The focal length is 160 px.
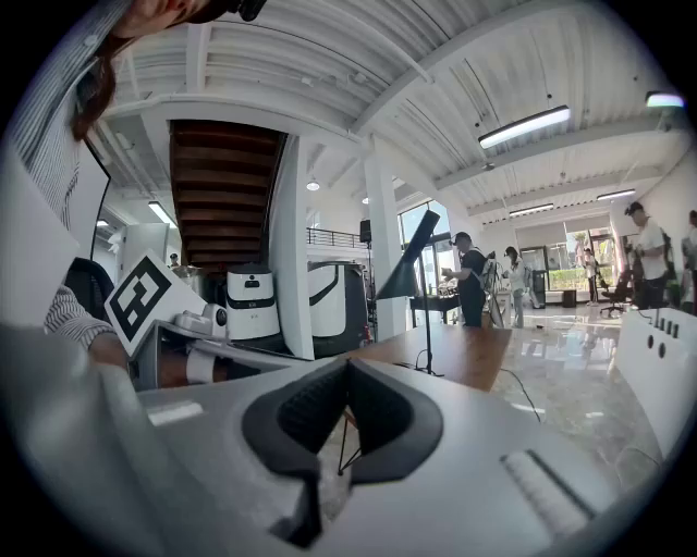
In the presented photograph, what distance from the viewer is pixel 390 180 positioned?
174.4 cm

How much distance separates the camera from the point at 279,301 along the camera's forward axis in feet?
6.61

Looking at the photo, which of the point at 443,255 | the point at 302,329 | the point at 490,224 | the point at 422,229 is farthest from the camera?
the point at 443,255

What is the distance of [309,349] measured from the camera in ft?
4.28

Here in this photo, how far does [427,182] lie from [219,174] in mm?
3162

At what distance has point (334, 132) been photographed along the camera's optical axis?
143.8cm

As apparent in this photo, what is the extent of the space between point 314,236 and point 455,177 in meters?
6.31

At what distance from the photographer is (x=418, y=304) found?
195.6 cm

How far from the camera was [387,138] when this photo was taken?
176.9cm

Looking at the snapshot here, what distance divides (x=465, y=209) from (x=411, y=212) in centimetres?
435.4

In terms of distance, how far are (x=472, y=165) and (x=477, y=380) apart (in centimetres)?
318.4

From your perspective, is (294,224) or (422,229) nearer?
(422,229)

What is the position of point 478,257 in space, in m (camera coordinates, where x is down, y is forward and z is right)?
(-0.210, 1.552, 1.427)

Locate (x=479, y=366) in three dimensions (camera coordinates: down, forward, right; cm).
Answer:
(34.7, 48.9, 49.9)

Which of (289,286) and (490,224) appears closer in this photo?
(289,286)

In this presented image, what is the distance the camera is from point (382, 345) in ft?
2.77

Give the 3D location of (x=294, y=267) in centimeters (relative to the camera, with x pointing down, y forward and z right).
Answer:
(-7.7, 134.3, -46.8)

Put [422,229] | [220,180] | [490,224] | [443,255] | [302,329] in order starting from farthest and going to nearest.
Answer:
[443,255]
[490,224]
[220,180]
[302,329]
[422,229]

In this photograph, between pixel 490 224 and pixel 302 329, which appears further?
pixel 490 224

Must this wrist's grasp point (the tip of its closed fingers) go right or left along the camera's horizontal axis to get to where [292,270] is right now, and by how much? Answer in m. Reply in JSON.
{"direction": "left", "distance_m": 0.506}

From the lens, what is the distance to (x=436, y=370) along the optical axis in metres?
0.53

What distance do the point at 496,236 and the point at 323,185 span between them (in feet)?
25.08

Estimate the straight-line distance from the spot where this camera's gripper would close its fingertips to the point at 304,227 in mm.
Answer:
1392

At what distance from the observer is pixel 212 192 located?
163.0 cm

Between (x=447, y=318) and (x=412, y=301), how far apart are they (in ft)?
1.59

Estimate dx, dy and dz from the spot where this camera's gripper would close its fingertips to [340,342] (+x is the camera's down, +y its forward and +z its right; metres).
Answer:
(0.661, 1.595, -0.099)

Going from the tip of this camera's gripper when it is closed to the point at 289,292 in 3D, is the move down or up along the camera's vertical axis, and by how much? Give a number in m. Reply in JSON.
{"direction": "down", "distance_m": 0.102}
